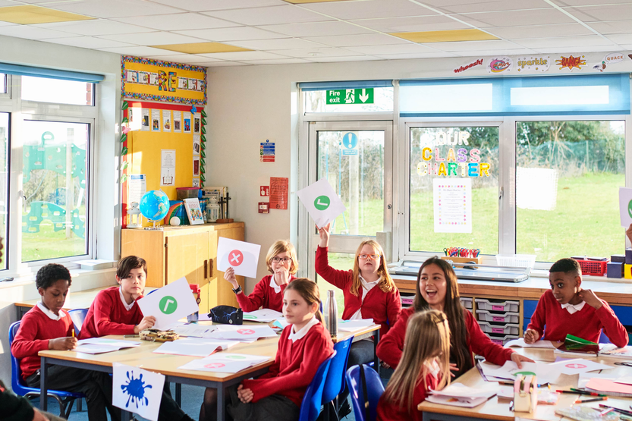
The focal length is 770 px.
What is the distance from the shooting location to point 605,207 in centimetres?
654

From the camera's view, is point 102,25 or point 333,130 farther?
point 333,130

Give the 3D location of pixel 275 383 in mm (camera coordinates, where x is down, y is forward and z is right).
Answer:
(777, 3425, -184)

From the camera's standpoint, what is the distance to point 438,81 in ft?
22.2

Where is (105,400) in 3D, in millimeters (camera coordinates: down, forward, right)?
(1026, 4102, -1141)

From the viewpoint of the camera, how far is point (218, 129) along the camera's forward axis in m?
7.53

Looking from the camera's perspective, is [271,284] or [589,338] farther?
[271,284]

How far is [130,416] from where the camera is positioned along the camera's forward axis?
3.60m

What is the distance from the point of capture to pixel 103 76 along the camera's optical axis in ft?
21.2

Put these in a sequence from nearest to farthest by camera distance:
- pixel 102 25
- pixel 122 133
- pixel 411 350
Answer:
pixel 411 350
pixel 102 25
pixel 122 133

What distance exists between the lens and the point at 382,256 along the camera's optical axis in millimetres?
4866

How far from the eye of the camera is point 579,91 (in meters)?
6.34

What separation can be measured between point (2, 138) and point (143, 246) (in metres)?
2.80

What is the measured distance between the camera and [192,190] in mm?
7215

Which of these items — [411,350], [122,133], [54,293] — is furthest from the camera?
[122,133]

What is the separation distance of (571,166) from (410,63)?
1.64m

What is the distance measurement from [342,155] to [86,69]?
244 centimetres

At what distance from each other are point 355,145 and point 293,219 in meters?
0.93

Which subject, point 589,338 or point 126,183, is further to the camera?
point 126,183

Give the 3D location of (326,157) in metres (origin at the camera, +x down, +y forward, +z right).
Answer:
(-0.51, 7.31, 0.10)

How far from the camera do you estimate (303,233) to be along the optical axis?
24.3ft

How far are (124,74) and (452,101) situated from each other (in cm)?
286

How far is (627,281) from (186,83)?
4.25 m
